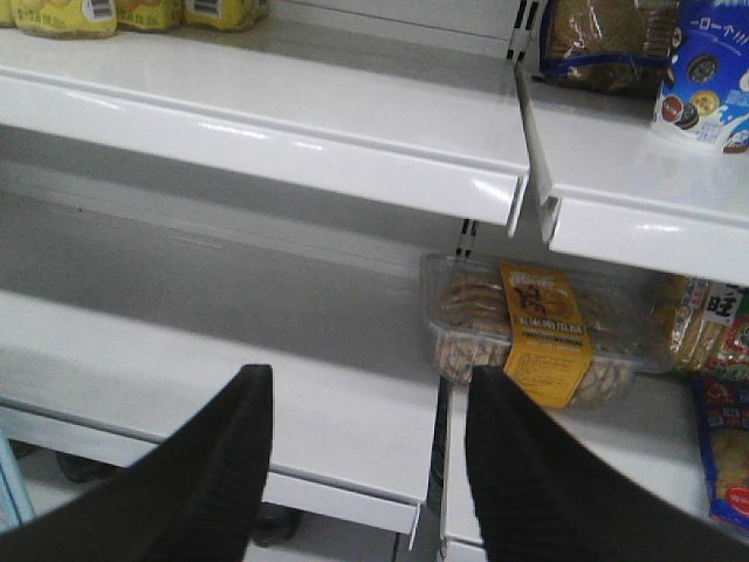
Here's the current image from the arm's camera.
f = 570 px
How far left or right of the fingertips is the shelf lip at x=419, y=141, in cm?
Maybe 2.8 cm right.
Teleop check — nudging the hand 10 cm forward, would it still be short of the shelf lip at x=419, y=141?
yes
